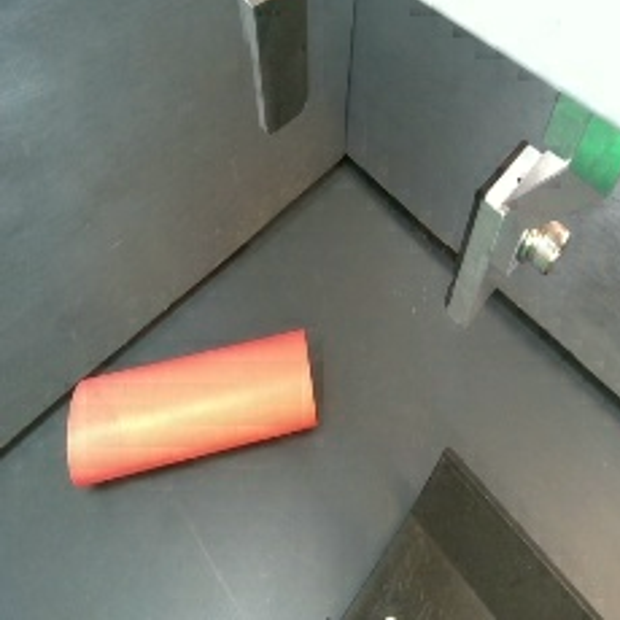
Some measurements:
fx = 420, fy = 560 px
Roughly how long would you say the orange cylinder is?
14.8 centimeters
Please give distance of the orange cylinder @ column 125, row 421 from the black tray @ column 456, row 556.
20.8 centimeters
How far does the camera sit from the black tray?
24.6 centimeters
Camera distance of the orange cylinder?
25.7 centimeters
